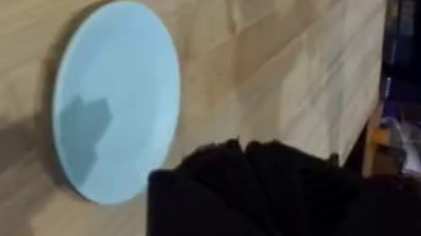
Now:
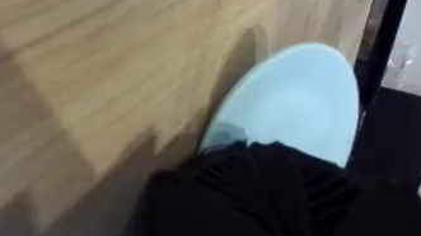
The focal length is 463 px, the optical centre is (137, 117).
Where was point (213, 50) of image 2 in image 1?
[44, 8]
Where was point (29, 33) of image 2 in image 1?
out of view
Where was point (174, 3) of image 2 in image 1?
out of view
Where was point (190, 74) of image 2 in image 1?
[13, 26]
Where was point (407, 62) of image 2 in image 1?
out of view
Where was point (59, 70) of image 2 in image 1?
out of view
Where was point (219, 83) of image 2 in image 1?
[61, 35]
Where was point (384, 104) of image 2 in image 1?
out of view
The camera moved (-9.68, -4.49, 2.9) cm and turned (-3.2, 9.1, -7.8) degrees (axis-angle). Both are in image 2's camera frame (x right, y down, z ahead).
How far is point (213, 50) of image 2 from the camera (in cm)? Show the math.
Match in image 1: (44, 8)
Lens distortion: small
Without the rotation = (44, 8) rotated by (3.2, -9.1, 7.8) degrees = (-19, -43)
Shift in x = -19 - 213 = -232 px
Pixels from centre = -19 - 137 = -156 px
Depth = (focal length * move right - pixels from centre * move ahead) / shift = (463 * (-9.68) - (-156) * 2.9) / (-232) = (-4481.84 - (-452.4)) / (-232) = -4029.44 / (-232) = 17.4 cm
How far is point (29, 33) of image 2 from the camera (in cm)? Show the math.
Match in image 1: out of view, so can't triangulate
Depth by eye: about 8.4 cm
